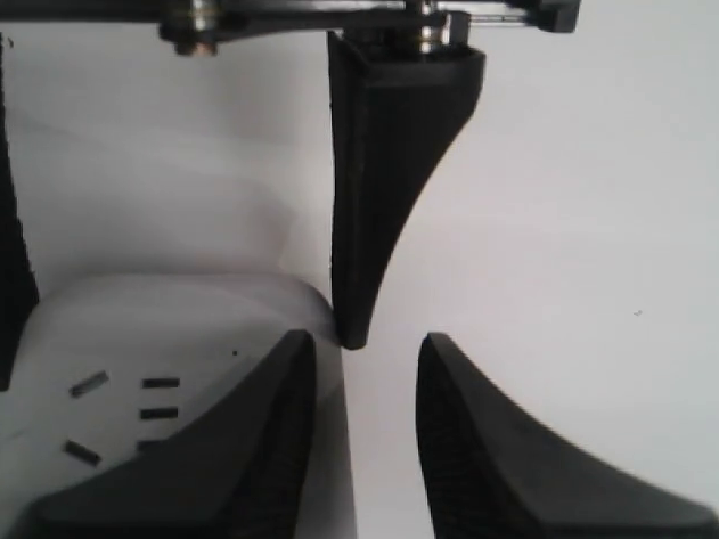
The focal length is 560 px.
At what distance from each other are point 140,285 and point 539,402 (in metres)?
0.114

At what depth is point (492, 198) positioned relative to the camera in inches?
7.45

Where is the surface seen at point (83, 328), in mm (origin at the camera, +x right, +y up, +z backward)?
(-56, -12, -116)

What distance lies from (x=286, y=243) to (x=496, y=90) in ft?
0.336

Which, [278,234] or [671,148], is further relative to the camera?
[671,148]

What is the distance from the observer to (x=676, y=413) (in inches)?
6.88

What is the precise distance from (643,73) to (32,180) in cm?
22.7

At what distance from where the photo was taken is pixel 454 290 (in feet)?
0.569

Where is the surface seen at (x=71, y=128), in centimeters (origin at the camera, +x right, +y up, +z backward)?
(-8.5, 4.2, -16.6)

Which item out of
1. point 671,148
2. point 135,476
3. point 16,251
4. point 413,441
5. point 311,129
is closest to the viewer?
point 135,476

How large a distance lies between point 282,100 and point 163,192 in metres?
0.051

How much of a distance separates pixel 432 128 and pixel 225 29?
1.38 inches

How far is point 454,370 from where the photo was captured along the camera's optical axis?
0.098 m

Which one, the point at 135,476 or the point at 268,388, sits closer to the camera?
the point at 135,476

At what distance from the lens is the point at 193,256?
0.159 m

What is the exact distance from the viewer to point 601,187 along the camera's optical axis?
20.2cm

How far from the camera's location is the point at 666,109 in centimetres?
22.4

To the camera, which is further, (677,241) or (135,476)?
(677,241)

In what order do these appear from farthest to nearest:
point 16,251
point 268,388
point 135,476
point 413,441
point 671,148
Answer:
point 671,148, point 413,441, point 16,251, point 268,388, point 135,476

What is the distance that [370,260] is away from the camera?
110 mm

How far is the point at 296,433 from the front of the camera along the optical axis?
0.098 metres

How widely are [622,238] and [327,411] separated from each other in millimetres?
129

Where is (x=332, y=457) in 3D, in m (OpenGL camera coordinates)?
(-0.006, -0.039, -0.121)
